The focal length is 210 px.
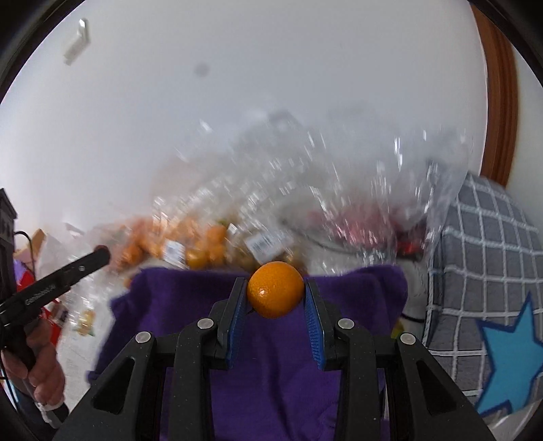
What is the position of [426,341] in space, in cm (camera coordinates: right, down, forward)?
(14.1, 10.4, 13.5)

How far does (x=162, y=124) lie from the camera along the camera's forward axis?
276mm

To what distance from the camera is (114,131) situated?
277 mm

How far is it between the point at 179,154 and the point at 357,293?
0.325m

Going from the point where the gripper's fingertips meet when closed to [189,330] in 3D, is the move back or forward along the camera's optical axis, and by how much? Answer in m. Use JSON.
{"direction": "back", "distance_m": 0.061}

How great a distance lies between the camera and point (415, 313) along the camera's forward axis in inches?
6.99

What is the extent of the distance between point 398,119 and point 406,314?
0.274 metres

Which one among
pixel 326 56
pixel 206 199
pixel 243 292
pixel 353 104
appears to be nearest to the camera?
pixel 243 292

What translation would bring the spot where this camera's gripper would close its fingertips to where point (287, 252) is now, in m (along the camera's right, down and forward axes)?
(0.014, -0.009, 0.129)

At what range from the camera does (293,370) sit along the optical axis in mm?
165

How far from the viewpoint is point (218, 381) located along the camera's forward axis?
16.5cm

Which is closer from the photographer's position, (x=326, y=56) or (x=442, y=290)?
(x=442, y=290)

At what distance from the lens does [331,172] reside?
0.242 m

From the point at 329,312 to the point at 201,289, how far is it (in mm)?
204

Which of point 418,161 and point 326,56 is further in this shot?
point 326,56

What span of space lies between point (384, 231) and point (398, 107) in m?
0.201

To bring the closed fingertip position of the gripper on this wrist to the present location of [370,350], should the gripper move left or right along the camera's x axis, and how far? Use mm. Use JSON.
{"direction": "right", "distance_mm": 32}

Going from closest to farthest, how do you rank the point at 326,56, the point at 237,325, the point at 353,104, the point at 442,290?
the point at 237,325 < the point at 442,290 < the point at 326,56 < the point at 353,104

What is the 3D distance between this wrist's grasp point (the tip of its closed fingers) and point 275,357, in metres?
0.102

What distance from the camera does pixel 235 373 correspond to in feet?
0.560

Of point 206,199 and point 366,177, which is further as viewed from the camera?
point 206,199

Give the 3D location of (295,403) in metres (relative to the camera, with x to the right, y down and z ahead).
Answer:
(0.018, 0.155, 0.138)

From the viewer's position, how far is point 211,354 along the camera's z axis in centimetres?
6.3

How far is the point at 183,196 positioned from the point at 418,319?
37.5 centimetres

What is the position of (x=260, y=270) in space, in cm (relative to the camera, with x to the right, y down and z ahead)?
(-0.8, 2.3, 11.6)

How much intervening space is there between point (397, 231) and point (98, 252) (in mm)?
315

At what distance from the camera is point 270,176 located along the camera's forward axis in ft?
0.895
